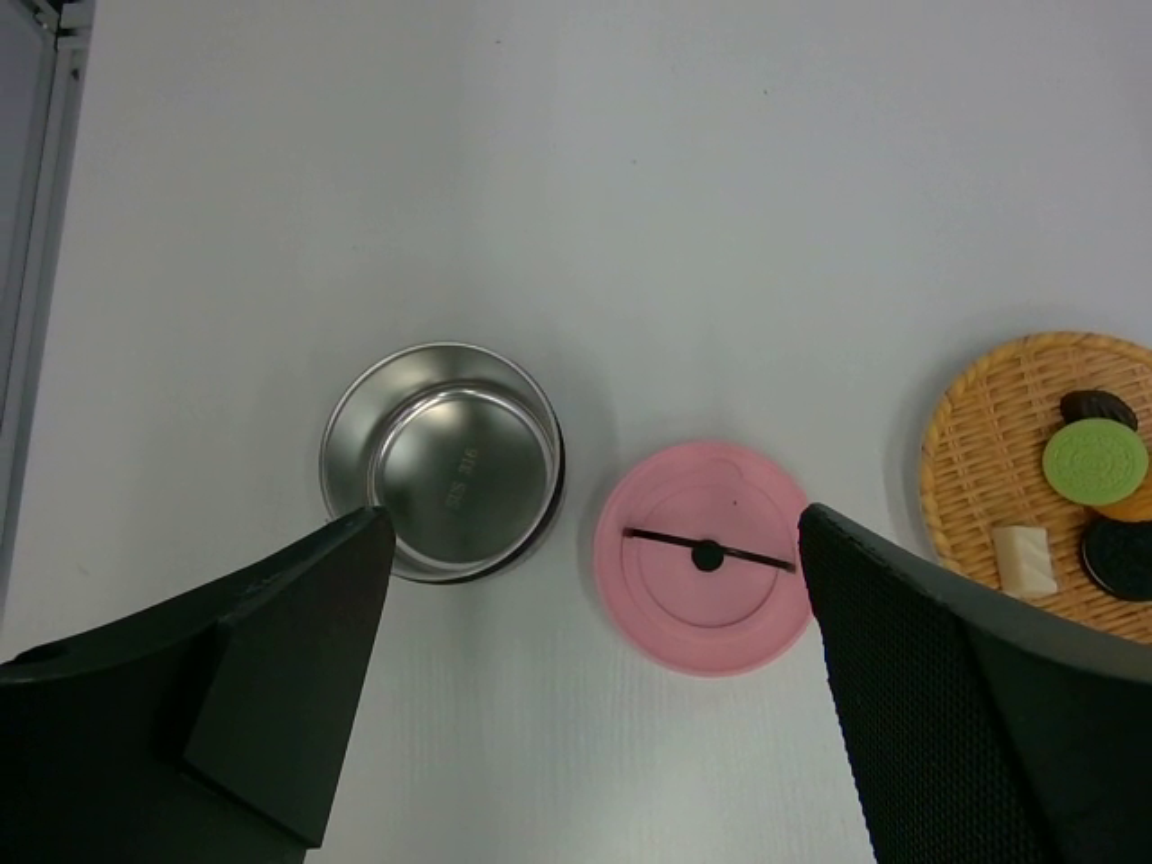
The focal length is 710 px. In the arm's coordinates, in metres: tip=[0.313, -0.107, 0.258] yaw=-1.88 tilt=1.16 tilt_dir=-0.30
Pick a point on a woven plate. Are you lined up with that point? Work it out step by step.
Woven plate: at (998, 414)
Going straight down, the gripper lands at: (605, 594)
Error right in the picture ≈ 0.217 m
Error up in the picture ≈ 0.094 m
Picture right, in the arm's axes = (cos(yaw), sin(yaw)) = (cos(-1.88), sin(-1.88)) = (-0.304, -0.953)
Picture up, in the arm's axes = (-sin(yaw), cos(yaw)) = (0.953, -0.304)
Move = error right * picture right + error up * picture up = 0.217 * (-0.304, -0.953) + 0.094 * (0.953, -0.304) = (0.024, -0.235) m
Goal = tip + move = (0.313, -0.107) + (0.024, -0.235) = (0.337, -0.342) m
Distance to move = sqrt(0.024^2 + (-0.235)^2) = 0.236 m
Lined up (within 0.02 m)? 0.236 >= 0.02, so no
